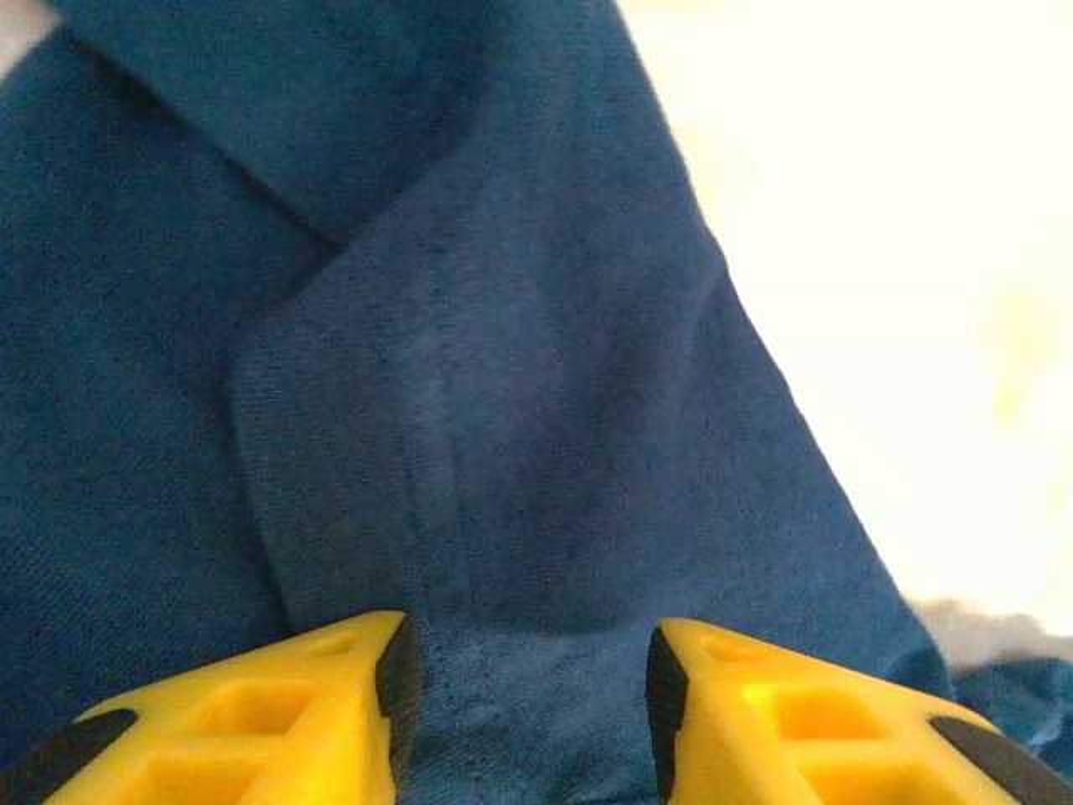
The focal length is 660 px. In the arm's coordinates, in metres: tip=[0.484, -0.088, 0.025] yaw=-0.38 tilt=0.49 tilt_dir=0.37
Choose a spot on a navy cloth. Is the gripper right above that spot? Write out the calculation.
Navy cloth: at (374, 322)
Spot straight below the gripper: (522, 638)
Gap right in the picture ≈ -0.020 m
Gap up in the picture ≈ 0.046 m
Picture right, in the arm's axes = (cos(yaw), sin(yaw)) = (cos(-0.38), sin(-0.38)) = (0.929, -0.371)
Picture up, in the arm's axes = (-sin(yaw), cos(yaw)) = (0.371, 0.929)
Move = gap right × picture right + gap up × picture up = -0.020 × (0.929, -0.371) + 0.046 × (0.371, 0.929) = (-0.002, 0.050) m
Goal = tip + move = (0.484, -0.088) + (-0.002, 0.050) = (0.482, -0.038) m
Length of the move = √((-0.002)² + 0.050²) = 0.050 m
Lined up (within 0.02 m)? 0.050 ≥ 0.02, so no
